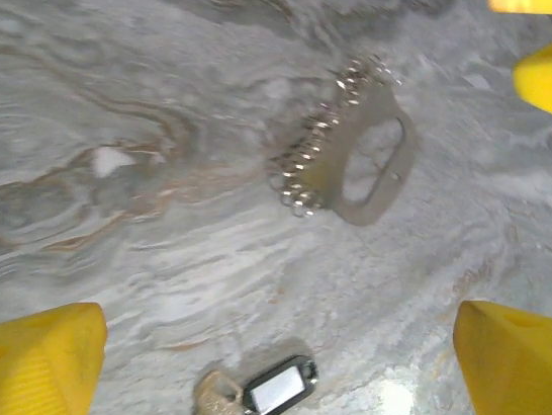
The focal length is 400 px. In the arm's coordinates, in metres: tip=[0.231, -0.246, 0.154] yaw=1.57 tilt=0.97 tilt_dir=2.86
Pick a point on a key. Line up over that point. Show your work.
Key: at (260, 394)
Spot straight below the gripper: (179, 352)
Gap right in the image ~ 0.045 m
Gap up in the image ~ -0.019 m
Image right, in the arm's axes = (cos(yaw), sin(yaw)) = (cos(1.57), sin(1.57)) = (0.001, 1.000)
Image up, in the arm's axes = (-sin(yaw), cos(yaw)) = (-1.000, 0.001)
Move = gap right * image right + gap up * image up = 0.045 * (0.001, 1.000) + (-0.019) * (-1.000, 0.001) = (0.019, 0.045) m
Goal = tip + move = (0.231, -0.246) + (0.019, 0.045) = (0.250, -0.201) m
Distance to move = sqrt(0.019**2 + 0.045**2) = 0.049 m
Lined up before moving (within 0.02 m)? 0.049 >= 0.02, so no
